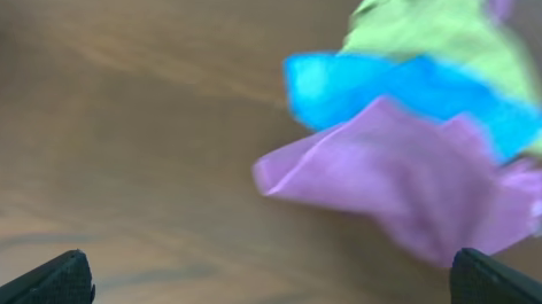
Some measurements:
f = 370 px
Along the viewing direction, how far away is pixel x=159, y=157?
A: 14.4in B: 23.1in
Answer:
A: 14.4in
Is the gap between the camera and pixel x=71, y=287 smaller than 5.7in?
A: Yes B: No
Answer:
A: Yes
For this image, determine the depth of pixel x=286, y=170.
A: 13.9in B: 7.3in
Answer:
A: 13.9in
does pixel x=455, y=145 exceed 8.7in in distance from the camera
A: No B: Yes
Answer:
B: Yes
